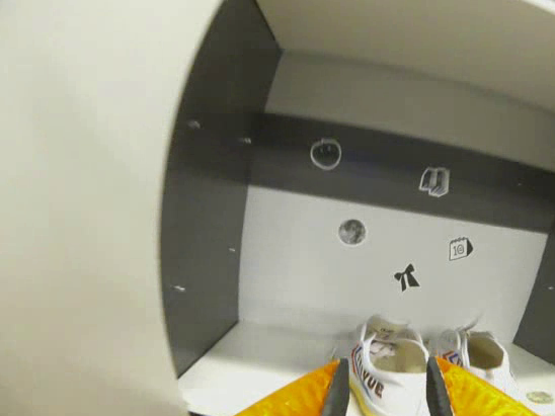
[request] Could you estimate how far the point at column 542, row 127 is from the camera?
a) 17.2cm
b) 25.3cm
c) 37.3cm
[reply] c
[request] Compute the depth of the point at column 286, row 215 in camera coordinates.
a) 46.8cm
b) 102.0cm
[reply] a
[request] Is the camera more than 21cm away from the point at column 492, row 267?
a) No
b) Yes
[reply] b
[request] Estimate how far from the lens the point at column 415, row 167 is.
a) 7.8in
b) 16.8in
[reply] b
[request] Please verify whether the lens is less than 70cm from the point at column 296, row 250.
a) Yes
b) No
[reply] a
